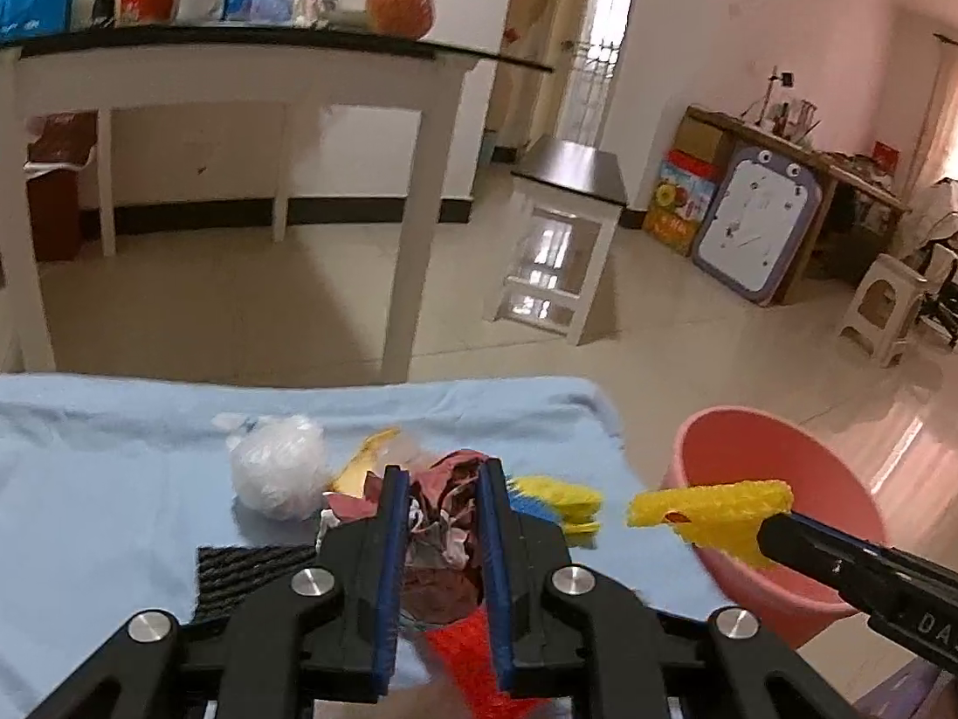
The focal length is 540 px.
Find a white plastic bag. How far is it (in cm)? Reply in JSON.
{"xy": [279, 478], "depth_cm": 28.0}
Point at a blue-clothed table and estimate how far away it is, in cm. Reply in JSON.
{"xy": [48, 508], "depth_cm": 25.4}
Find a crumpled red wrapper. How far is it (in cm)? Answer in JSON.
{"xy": [437, 543], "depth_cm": 11.6}
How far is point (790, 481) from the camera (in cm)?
42.7
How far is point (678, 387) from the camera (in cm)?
148.0
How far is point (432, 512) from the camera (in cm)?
12.1
